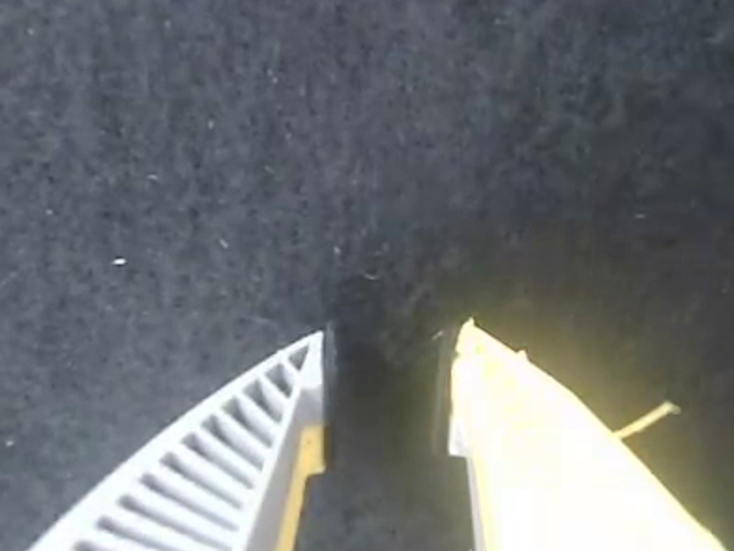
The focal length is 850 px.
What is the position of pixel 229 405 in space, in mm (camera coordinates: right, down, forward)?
(-18, 17, 113)

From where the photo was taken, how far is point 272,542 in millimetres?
100

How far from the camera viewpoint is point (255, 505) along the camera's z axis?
0.314 feet

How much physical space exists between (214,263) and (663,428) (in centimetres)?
6.9

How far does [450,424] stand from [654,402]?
0.030 m

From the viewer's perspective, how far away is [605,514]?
8.4cm

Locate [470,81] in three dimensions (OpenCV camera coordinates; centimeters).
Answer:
(1.4, -2.7, 11.6)

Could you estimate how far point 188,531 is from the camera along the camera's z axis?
9.3 centimetres

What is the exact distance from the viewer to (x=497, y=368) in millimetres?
110

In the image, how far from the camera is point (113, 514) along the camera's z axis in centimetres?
9.5

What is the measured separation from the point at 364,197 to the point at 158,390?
4.1cm

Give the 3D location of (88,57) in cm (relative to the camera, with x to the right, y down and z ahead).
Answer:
(-3.8, -3.0, 12.0)

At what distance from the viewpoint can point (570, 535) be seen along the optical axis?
81 millimetres

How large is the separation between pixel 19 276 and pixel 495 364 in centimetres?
6.9

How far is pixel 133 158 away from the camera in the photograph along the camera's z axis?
4.78 inches

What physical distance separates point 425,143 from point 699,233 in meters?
0.040

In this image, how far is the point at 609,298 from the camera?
119 millimetres
